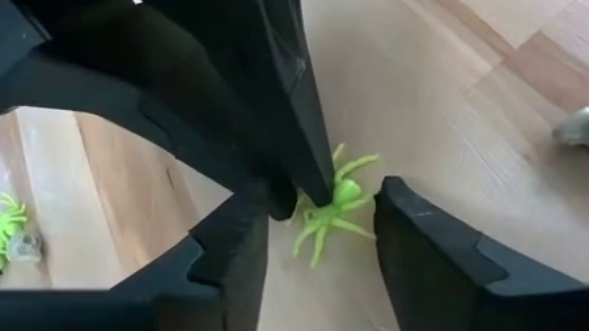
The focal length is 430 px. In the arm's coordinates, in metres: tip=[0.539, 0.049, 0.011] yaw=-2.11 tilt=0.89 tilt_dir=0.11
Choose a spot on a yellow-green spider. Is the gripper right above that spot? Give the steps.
Yellow-green spider: at (330, 213)
Where the gripper would land: (330, 201)
Offset right in the picture ≈ -0.004 m
Offset up in the picture ≈ -0.003 m
Picture right, in the arm's axes = (cos(yaw), sin(yaw)) = (cos(-2.11), sin(-2.11)) = (-0.513, -0.858)
Picture up, in the arm's axes = (-sin(yaw), cos(yaw)) = (0.858, -0.513)
Move = offset right * picture right + offset up * picture up = -0.004 * (-0.513, -0.858) + (-0.003) * (0.858, -0.513) = (-0.001, 0.005) m
Target = tip + move = (0.539, 0.049) + (-0.001, 0.005) = (0.538, 0.054) m
Length of the move = sqrt((-0.001)^2 + 0.005^2) = 0.005 m
Lined up (within 0.02 m)? 0.005 < 0.02, so yes
